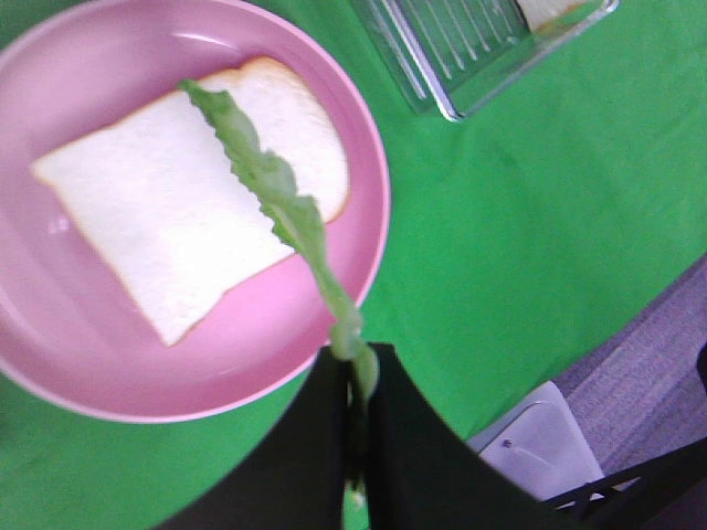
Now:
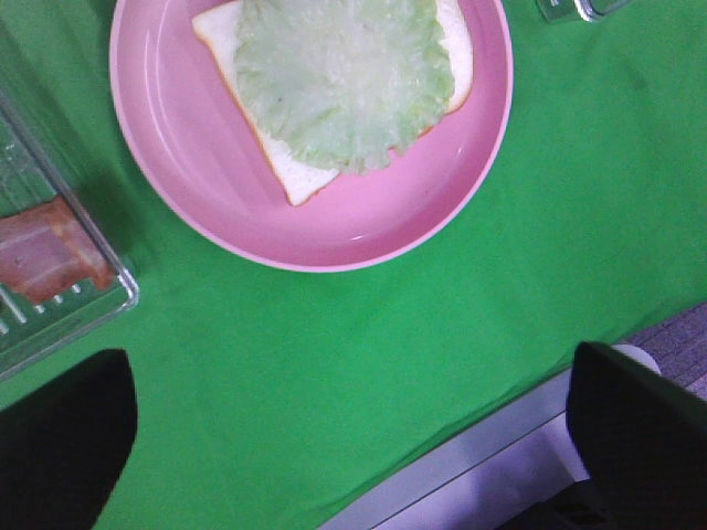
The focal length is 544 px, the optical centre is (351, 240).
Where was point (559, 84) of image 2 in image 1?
[434, 172]
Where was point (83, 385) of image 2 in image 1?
on the gripper
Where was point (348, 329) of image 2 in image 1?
hidden
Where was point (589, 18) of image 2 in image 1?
[452, 118]
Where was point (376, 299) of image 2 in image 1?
[275, 414]
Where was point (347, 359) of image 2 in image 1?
hidden
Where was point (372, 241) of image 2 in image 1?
[263, 362]
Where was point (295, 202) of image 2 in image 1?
[169, 342]
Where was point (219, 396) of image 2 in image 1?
out of view
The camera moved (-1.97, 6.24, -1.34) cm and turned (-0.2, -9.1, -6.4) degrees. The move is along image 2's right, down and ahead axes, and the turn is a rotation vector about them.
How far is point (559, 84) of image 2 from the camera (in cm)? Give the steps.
Match in image 1: (434, 172)
Lens distortion: small
With the camera's turn undone = (434, 172) rotated by (0.2, 9.1, 6.4) degrees = (533, 182)
Disparity in y = 182 - 84 = 98 px
Pixels from centre = 182 - 240 = -58 px
Depth = (focal length * move down - pixels from centre * move ahead) / disparity = (544 * 6.24 - (-58) * (-1.34)) / 98 = (3394.56 - 77.72) / 98 = 3316.84 / 98 = 33.8 cm
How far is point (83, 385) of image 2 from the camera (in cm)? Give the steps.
Match in image 1: it moves with the camera, so can't triangulate
Depth ≈ 9.9 cm
